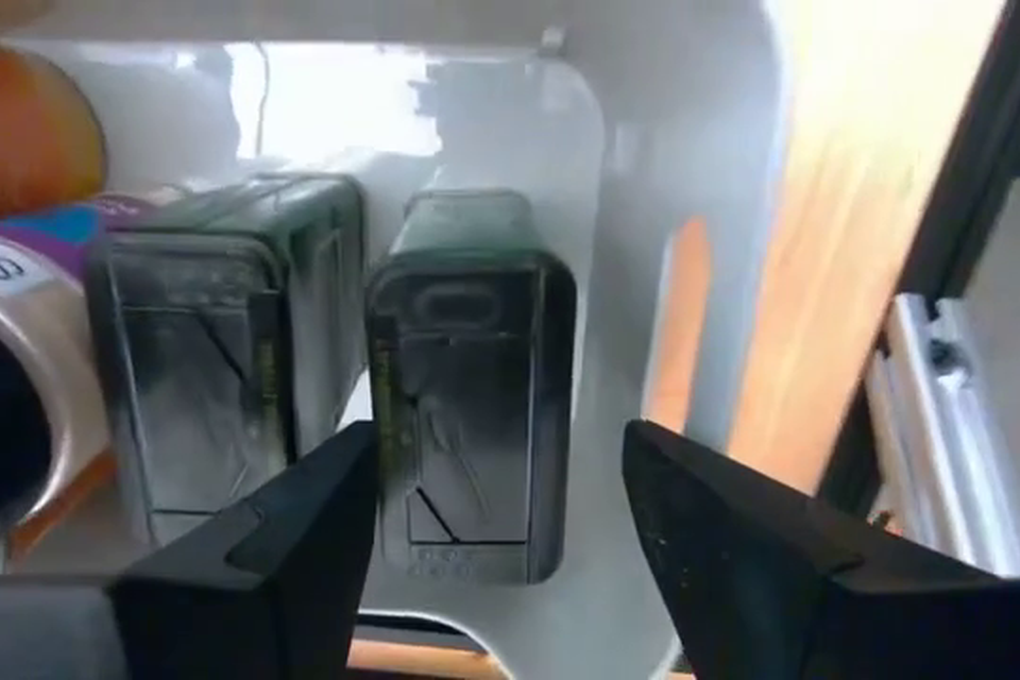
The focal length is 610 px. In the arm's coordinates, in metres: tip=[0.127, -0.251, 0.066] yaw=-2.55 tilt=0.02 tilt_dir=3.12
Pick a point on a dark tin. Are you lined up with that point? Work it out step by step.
Dark tin: at (463, 405)
Where the gripper would land: (495, 452)
Gap right in the picture ~ -0.006 m
Gap up in the picture ~ 0.016 m
Picture right, in the arm's axes = (cos(yaw), sin(yaw)) = (cos(-2.55), sin(-2.55)) = (-0.830, -0.558)
Picture up, in the arm's axes = (-sin(yaw), cos(yaw)) = (0.558, -0.830)
Move = gap right * picture right + gap up * picture up = -0.006 * (-0.830, -0.558) + 0.016 * (0.558, -0.830) = (0.014, -0.010) m
Goal = tip + move = (0.127, -0.251) + (0.014, -0.010) = (0.141, -0.261) m
Distance to move = sqrt(0.014**2 + (-0.010)**2) = 0.017 m
Lined up (within 0.02 m)? 0.017 < 0.02, so yes
